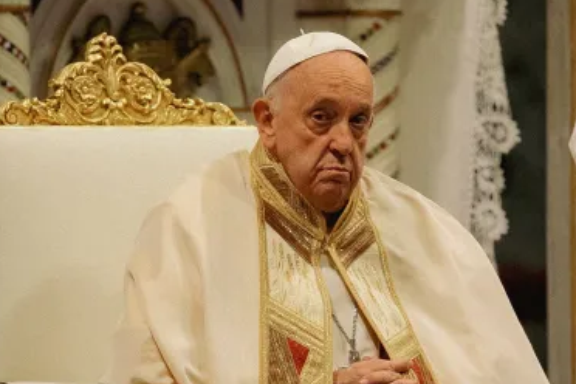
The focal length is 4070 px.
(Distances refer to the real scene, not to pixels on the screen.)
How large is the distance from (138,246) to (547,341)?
590cm

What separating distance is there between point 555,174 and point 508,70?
0.43 meters

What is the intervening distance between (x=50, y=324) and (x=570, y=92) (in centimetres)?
546

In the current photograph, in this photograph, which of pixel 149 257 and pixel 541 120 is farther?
pixel 541 120

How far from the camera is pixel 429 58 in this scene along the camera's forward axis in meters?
14.4

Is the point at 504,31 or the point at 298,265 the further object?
the point at 504,31

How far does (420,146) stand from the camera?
14.4 metres

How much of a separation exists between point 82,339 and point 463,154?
3.79m

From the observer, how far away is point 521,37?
50.7 feet

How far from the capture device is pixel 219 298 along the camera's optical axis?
9461 mm

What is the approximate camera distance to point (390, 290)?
9.98m

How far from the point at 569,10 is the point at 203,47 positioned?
1536 mm

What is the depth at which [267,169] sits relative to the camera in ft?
32.3

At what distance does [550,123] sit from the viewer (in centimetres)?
1542

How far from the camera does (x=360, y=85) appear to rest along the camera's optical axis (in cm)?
974

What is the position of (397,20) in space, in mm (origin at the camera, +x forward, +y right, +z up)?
(14455, 387, 607)

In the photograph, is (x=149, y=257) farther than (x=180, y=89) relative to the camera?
No

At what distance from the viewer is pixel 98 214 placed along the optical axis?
34.5ft

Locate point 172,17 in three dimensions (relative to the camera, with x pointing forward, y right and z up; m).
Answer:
(14.89, -0.42, 0.64)

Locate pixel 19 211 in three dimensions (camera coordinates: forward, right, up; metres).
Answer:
(10.41, -0.69, -0.05)

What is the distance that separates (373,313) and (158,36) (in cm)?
510
